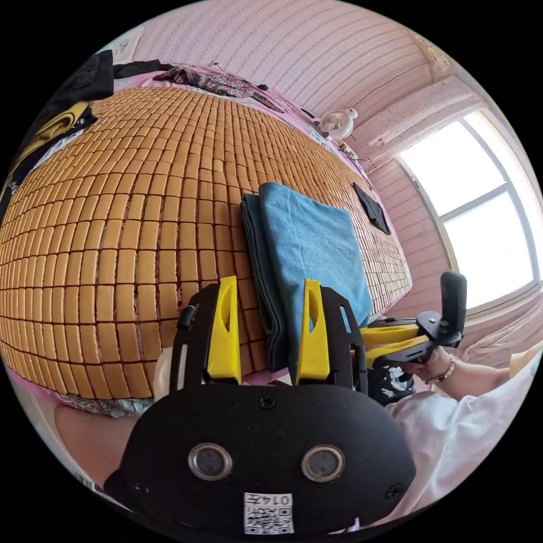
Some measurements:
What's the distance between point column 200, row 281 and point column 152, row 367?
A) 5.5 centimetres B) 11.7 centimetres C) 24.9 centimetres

B

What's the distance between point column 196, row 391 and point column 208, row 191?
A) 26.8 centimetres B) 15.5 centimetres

A

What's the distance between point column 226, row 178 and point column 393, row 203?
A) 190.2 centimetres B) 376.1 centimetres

A

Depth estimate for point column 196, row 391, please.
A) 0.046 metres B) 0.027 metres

A

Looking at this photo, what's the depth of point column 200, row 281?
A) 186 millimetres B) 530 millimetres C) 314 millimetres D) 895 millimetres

A

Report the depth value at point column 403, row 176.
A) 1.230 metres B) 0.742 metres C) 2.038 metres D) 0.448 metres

A

